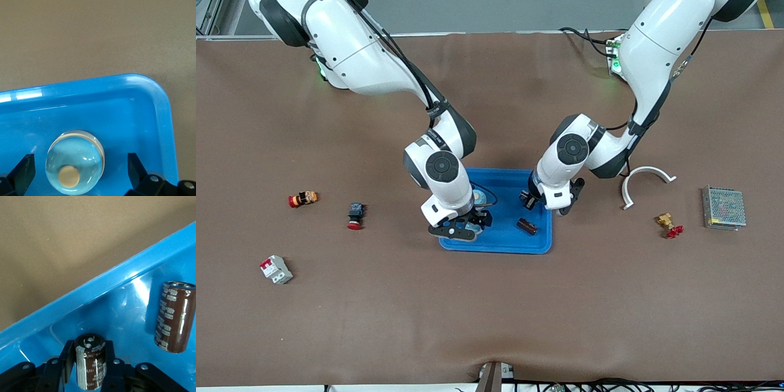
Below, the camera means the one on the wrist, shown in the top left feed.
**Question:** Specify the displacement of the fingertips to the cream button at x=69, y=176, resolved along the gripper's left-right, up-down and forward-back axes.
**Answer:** left: 0.009 m, then down: 0.007 m, then back: 0.025 m

